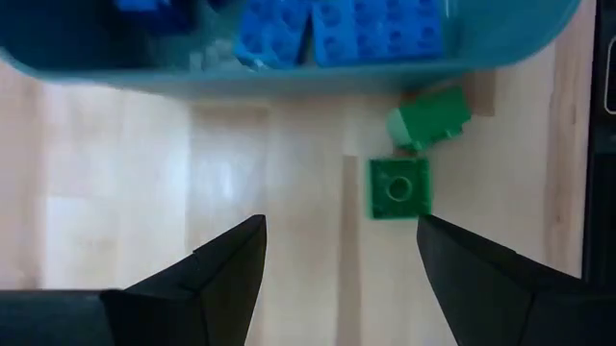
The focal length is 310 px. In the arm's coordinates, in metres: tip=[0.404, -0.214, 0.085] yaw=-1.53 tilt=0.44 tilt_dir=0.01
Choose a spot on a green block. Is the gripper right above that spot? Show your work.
Green block: at (398, 176)
Spot straight below the gripper: (326, 219)
Gap right in the image ≈ 0.037 m
Gap up in the image ≈ 0.024 m
Image right, in the arm's axes = (cos(yaw), sin(yaw)) = (cos(-1.53), sin(-1.53)) = (0.041, -0.999)
Image up, in the arm's axes = (-sin(yaw), cos(yaw)) = (0.999, 0.041)
Move = gap right × image right + gap up × image up = 0.037 × (0.041, -0.999) + 0.024 × (0.999, 0.041) = (0.025, -0.036) m
Target = tip + move = (0.404, -0.214) + (0.025, -0.036) = (0.429, -0.250) m
Length of the move = √(0.025² + (-0.036)²) = 0.044 m
Lined up (within 0.02 m)? 0.044 ≥ 0.02, so no
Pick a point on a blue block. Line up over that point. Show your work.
Blue block: at (369, 30)
Spot straight below the gripper: (326, 219)
Gap right in the image ≈ 0.021 m
Gap up in the image ≈ 0.099 m
Image right, in the arm's axes = (cos(yaw), sin(yaw)) = (cos(-1.53), sin(-1.53)) = (0.041, -0.999)
Image up, in the arm's axes = (-sin(yaw), cos(yaw)) = (0.999, 0.041)
Move = gap right × image right + gap up × image up = 0.021 × (0.041, -0.999) + 0.099 × (0.999, 0.041) = (0.100, -0.017) m
Target = tip + move = (0.404, -0.214) + (0.100, -0.017) = (0.504, -0.231) m
Length of the move = √(0.100² + (-0.017)²) = 0.101 m
Already lined up (within 0.02 m)? 0.101 ≥ 0.02, so no
